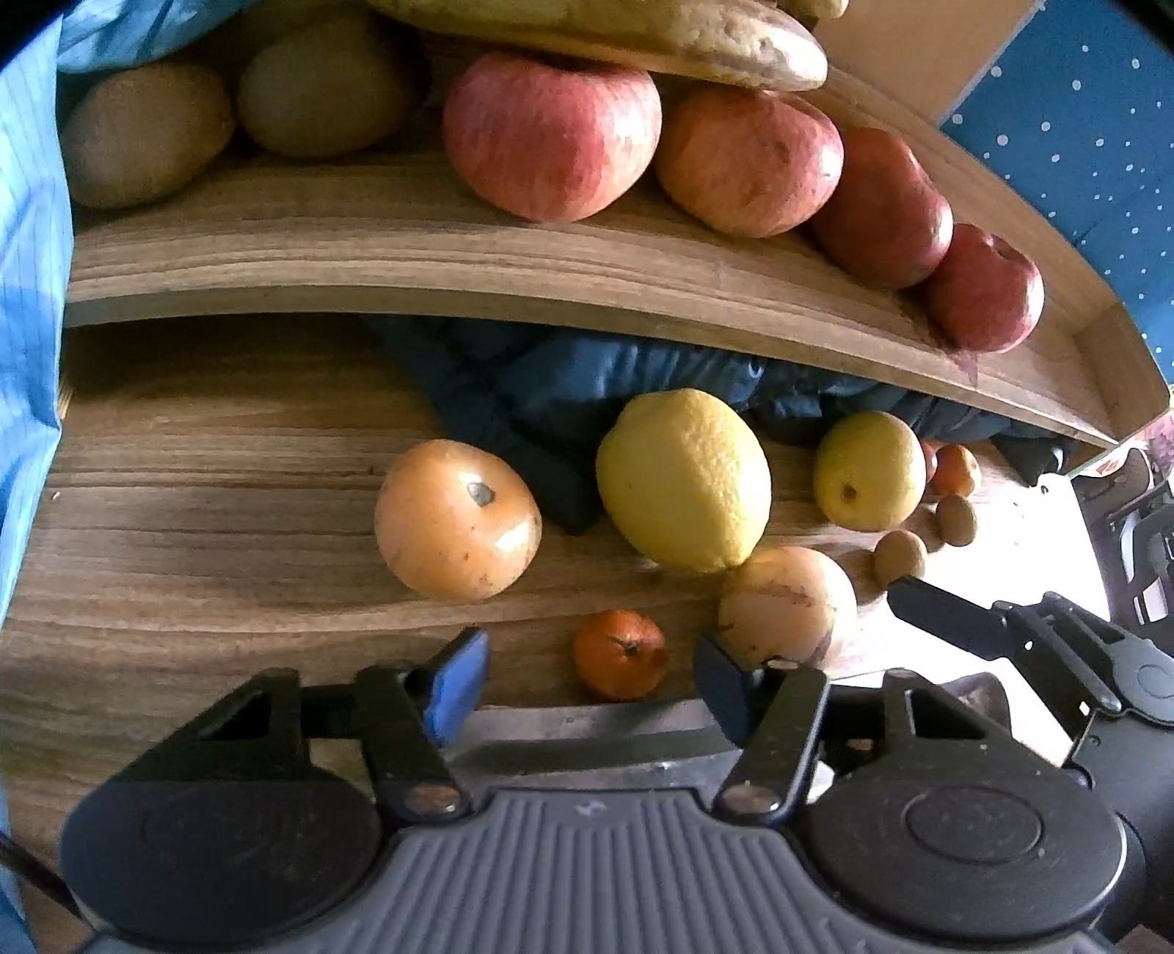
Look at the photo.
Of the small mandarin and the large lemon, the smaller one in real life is the small mandarin.
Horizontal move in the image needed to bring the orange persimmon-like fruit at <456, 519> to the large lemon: right.
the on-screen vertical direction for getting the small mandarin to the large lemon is up
